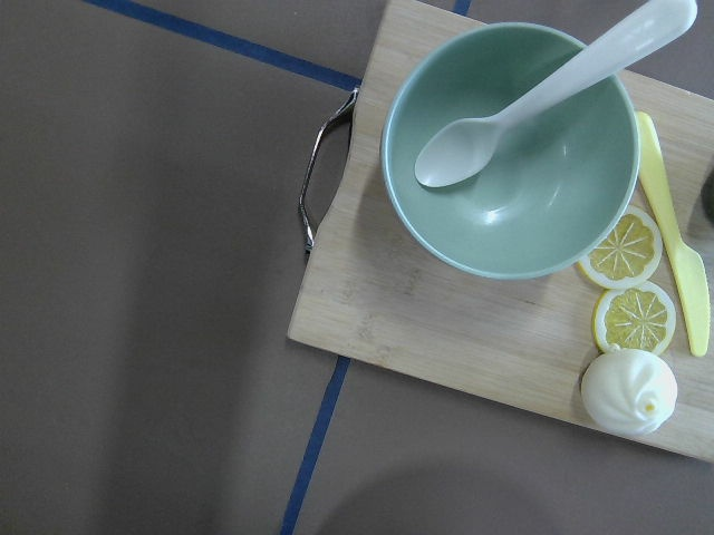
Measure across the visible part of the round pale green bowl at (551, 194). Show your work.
Actual span ≈ 13.5 cm
Opposite edges: (421, 64), (599, 241)
Span in the image = √((599 - 421)² + (241 - 64)²) = 251 px
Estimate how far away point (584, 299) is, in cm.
35.6
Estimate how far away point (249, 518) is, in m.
0.367
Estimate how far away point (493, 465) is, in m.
0.371
